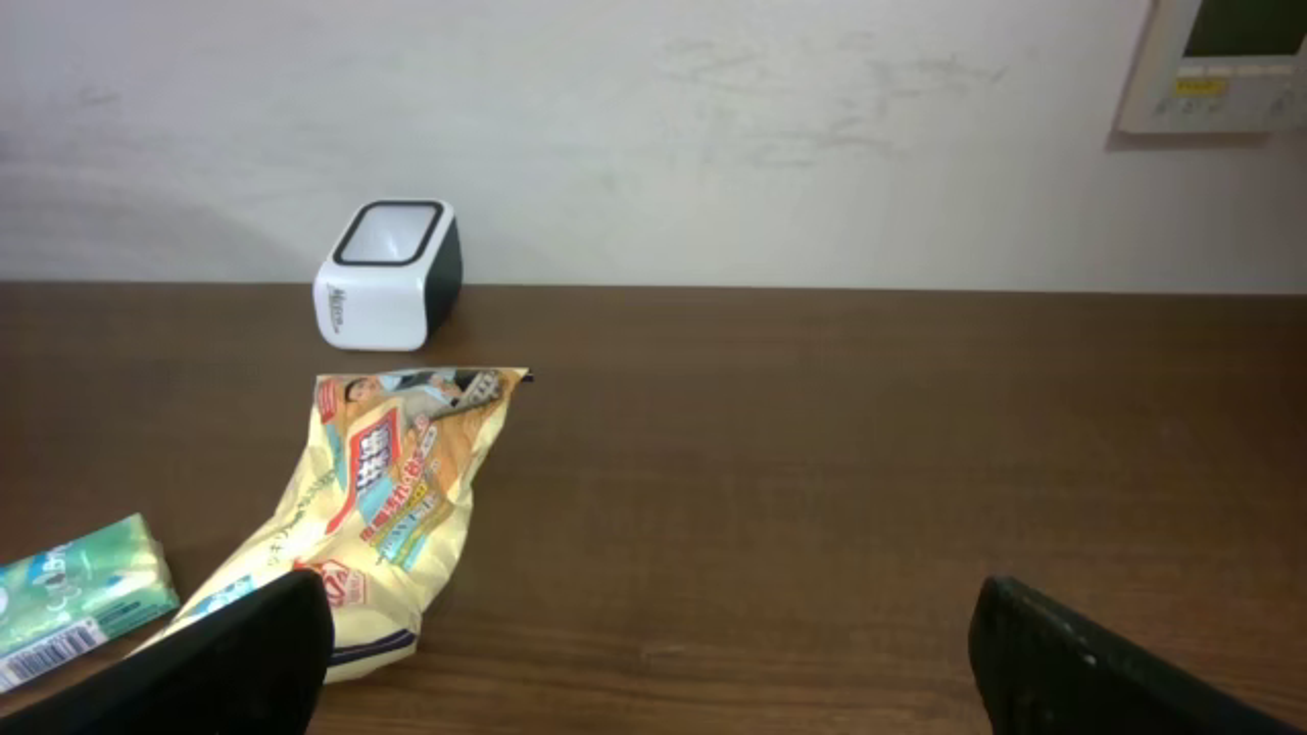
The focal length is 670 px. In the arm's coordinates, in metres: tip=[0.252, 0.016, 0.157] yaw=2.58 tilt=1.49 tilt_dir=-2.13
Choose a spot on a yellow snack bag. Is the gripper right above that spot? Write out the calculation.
Yellow snack bag: pixel (364, 527)
Going straight down, the gripper lands: below the picture
Gap right in the picture: about -0.138 m
Gap up in the picture: about 0.165 m
Picture right, in the arm's axes = (cos(yaw), sin(yaw)) = (cos(2.58), sin(2.58)) = (-0.846, 0.533)
Picture up, in the arm's axes = (-sin(yaw), cos(yaw)) = (-0.533, -0.846)
Move = gap right * picture right + gap up * picture up = -0.138 * (-0.846, 0.533) + 0.165 * (-0.533, -0.846) = (0.029, -0.213) m
Goal = tip + move = (0.252, 0.016) + (0.029, -0.213) = (0.281, -0.197) m
Distance to move = sqrt(0.029^2 + (-0.213)^2) = 0.215 m
Lined up (within 0.02 m)? 0.215 >= 0.02, so no
